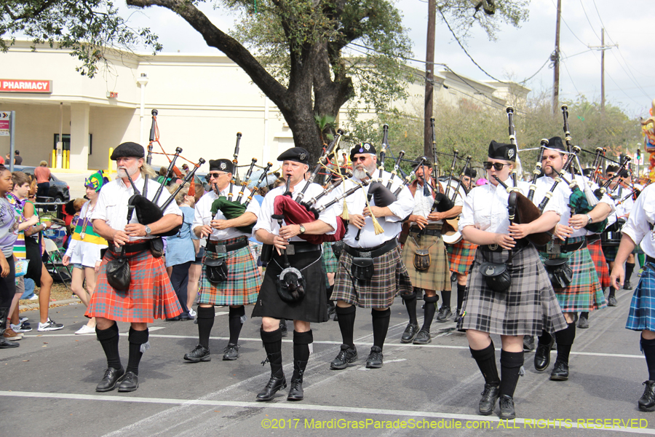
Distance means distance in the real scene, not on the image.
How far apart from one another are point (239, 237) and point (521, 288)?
8.79 feet

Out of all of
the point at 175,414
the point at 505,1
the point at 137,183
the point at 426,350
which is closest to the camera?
the point at 175,414

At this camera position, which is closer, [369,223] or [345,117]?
[369,223]

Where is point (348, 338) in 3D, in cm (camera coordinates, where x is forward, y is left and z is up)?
(543, -19, -105)

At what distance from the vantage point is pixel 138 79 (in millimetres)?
30531

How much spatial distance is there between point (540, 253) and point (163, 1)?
9.05 meters

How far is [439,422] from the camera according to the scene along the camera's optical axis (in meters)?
3.89

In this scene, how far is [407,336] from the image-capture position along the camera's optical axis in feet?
20.8

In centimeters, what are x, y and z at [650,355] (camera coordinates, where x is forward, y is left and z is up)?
(424, -220, -94)

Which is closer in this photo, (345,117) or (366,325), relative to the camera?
(366,325)

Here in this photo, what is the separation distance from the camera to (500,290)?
3965mm

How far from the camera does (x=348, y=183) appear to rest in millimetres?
6176

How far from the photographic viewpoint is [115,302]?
454 cm

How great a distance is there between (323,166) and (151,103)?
93.9ft

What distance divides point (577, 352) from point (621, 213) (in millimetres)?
4346

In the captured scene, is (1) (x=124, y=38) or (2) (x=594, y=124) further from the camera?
(2) (x=594, y=124)

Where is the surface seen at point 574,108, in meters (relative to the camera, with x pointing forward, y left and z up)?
(33.69, -13.41, 5.94)

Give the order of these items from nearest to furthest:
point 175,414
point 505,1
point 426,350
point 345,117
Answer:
point 175,414 < point 426,350 < point 505,1 < point 345,117

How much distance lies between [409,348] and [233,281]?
72.6 inches

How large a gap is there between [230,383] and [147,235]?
4.28 ft

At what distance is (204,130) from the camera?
103 ft

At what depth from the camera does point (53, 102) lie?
1182 inches

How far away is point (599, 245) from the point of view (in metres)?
6.39
